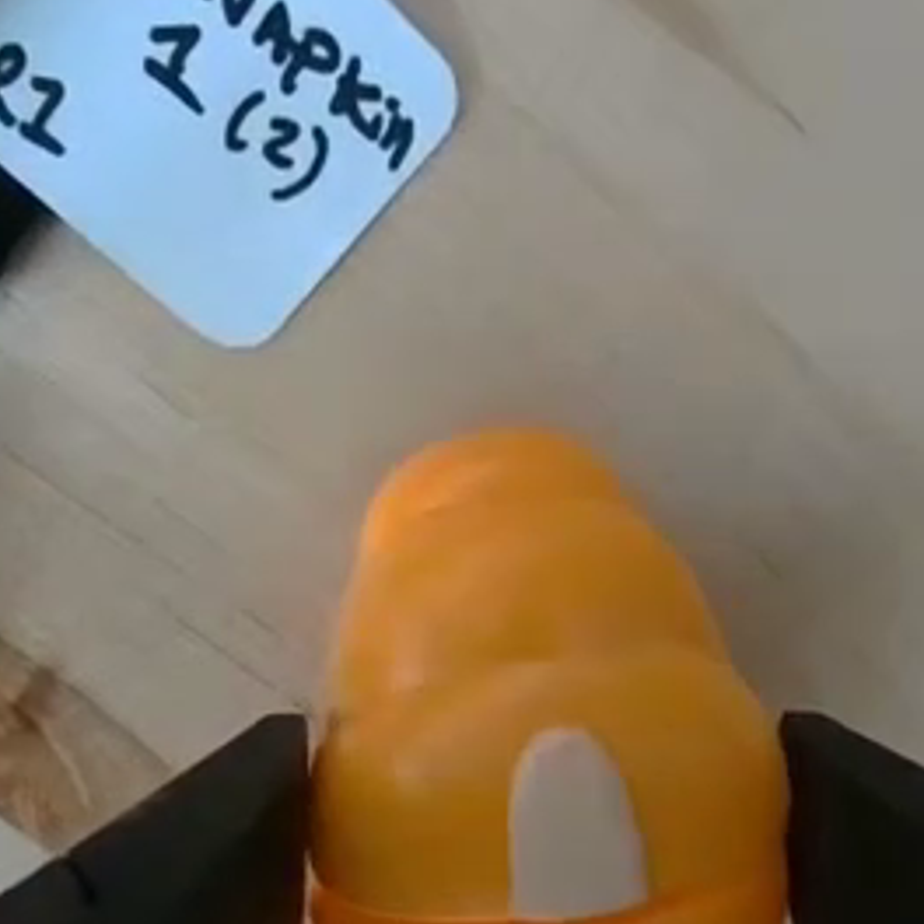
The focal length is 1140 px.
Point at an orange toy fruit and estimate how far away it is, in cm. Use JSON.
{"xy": [547, 813], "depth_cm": 8.5}
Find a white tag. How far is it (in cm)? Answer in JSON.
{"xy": [190, 78], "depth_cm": 10.5}
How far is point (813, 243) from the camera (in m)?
0.120
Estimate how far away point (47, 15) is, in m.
0.102
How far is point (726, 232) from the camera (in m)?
0.119
